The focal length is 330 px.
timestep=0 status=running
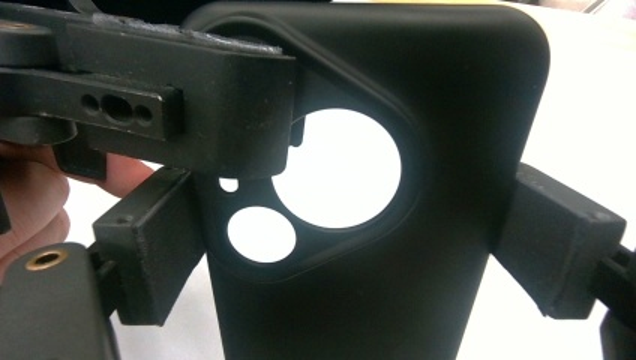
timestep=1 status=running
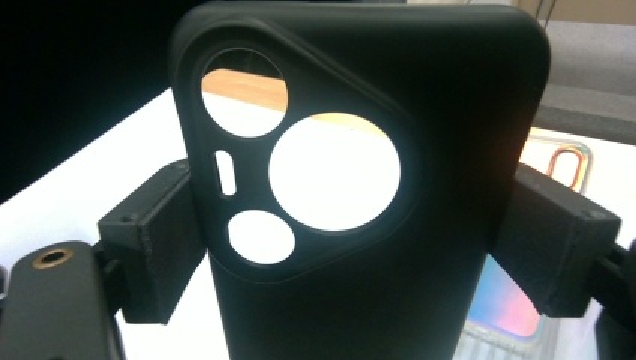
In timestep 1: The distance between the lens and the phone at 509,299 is 10.0 inches.
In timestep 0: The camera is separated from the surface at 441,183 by 3.1 inches.
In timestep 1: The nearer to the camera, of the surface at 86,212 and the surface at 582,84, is the surface at 86,212.
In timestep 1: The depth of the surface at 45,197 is 18.3 inches.
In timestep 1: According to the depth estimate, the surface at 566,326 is 9.2 inches from the camera.
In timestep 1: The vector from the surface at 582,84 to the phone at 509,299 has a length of 67.1 inches.
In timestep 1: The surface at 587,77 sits 59.3 inches from the camera.
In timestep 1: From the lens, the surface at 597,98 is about 55.3 inches away.
